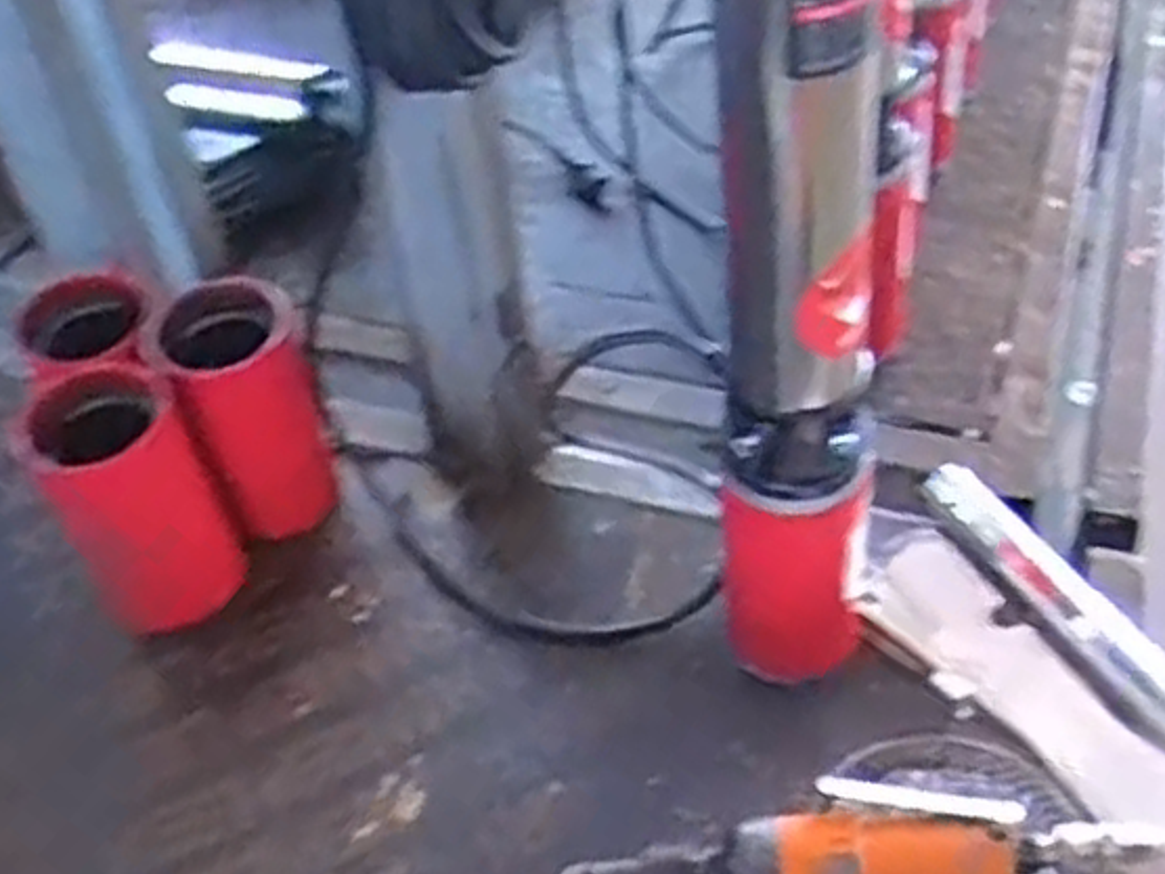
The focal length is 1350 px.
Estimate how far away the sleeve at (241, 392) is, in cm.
81.5
